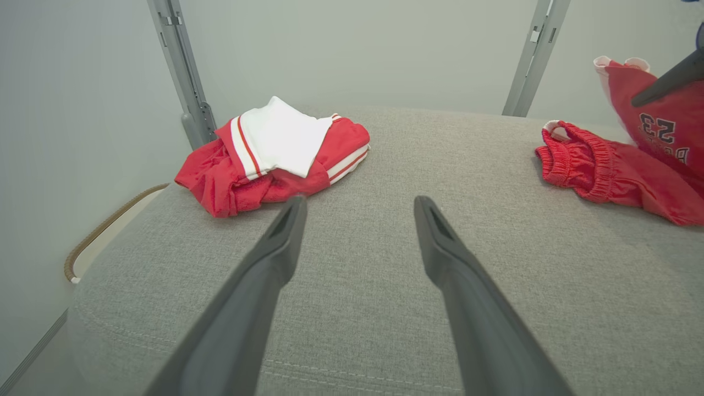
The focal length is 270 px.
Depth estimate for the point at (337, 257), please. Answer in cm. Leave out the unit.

23.9

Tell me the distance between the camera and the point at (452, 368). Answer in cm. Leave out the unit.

18.4

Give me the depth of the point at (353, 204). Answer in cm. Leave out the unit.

28.4

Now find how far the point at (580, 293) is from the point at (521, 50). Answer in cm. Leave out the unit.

71.7

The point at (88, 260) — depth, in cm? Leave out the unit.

48.7

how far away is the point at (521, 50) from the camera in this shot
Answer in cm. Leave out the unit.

69.8

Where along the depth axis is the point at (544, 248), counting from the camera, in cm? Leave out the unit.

24.2

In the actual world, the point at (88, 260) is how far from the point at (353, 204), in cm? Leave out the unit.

55.7

